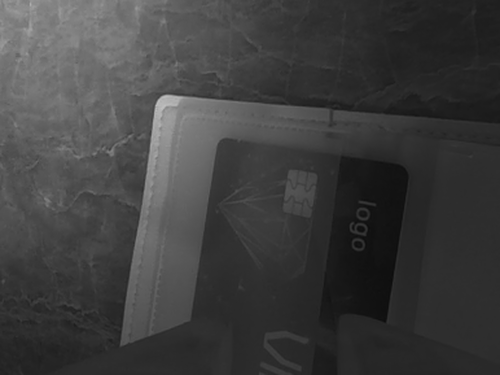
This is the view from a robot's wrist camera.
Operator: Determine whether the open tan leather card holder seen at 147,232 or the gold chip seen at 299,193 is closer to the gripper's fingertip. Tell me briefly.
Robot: Looks like the gold chip.
